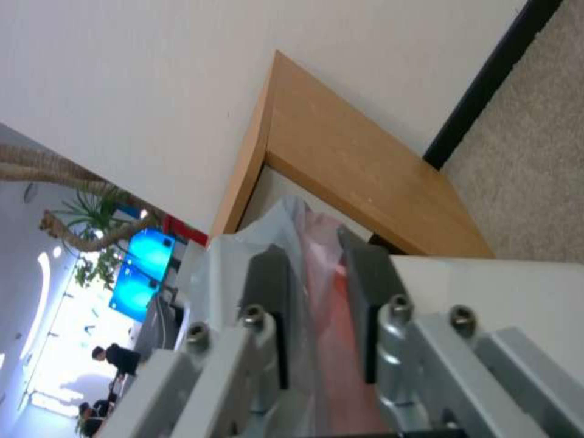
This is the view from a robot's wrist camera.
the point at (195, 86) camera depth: 640 millimetres.
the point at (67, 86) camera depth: 642 millimetres.
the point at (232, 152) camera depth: 706 millimetres.
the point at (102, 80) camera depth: 636 millimetres.
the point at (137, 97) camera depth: 653 millimetres.
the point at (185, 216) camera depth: 789 millimetres.
